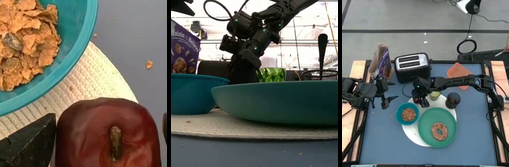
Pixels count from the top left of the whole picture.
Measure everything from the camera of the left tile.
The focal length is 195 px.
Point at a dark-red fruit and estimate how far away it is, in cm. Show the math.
Location: (106, 149)
Opposite edges: (56, 145), (159, 145)
Size in pixels = 159 - 56 = 103 px
Actual size ≈ 5.2 cm
Distance from the camera = focal length * actual size / size in pixels = 195 * 5.2 / 103 = 9.8 cm
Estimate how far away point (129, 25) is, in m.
0.195
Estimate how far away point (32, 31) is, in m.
0.152
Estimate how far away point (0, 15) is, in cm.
14.0
